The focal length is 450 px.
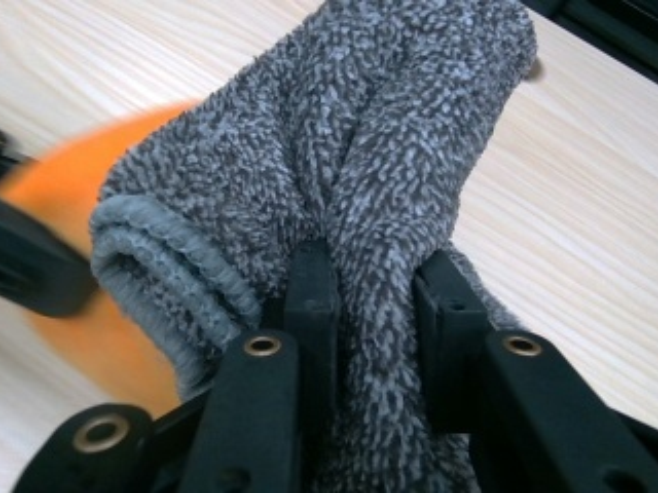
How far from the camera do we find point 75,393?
0.19 metres

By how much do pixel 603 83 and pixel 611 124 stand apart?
0.05 metres

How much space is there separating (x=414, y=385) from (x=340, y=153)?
0.05 metres

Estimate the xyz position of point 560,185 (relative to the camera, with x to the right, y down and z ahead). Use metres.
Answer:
(0.165, -0.043, 0.319)

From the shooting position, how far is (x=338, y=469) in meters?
0.08

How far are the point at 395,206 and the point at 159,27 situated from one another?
279 millimetres

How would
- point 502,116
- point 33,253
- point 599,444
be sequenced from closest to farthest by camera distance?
point 599,444 < point 33,253 < point 502,116

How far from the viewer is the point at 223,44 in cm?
30.2

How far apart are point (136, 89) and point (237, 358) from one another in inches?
9.93

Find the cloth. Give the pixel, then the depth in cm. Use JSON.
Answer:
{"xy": [344, 155], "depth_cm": 9.8}

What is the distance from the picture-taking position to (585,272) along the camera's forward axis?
28.8cm

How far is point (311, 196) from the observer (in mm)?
96

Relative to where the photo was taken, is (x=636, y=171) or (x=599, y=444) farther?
(x=636, y=171)

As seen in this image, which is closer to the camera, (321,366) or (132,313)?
(321,366)

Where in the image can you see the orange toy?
(87,339)

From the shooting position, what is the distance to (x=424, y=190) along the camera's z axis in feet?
0.30

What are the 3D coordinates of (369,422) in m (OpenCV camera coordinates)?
(0.007, 0.030, 0.075)

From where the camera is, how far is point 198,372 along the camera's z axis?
0.09m

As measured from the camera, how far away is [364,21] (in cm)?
10.5
